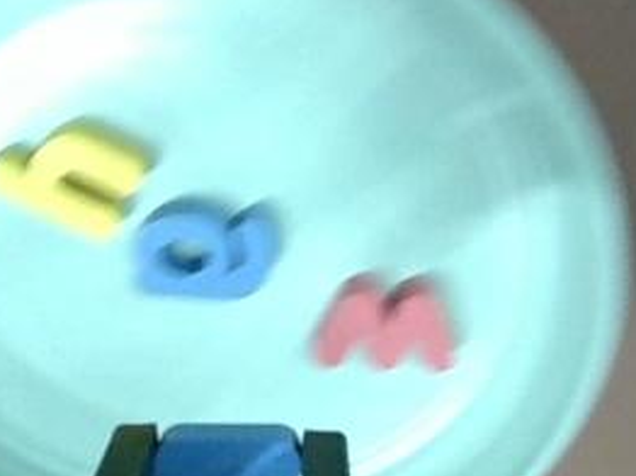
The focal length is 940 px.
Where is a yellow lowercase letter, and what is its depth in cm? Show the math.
Position in the image: (74, 176)
Opposite edges: (23, 146), (130, 199)
Span in pixels = √((130 − 23)² + (199 − 146)²) = 119 px
True span ≈ 2.8 cm
Depth = focal length × true span ÷ span in pixels = 940 × 2.8 ÷ 119 = 22.1 cm
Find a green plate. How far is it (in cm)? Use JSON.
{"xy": [229, 13], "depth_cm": 20.3}
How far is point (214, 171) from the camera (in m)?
0.223
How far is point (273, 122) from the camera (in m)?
0.216
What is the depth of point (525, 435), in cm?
23.3
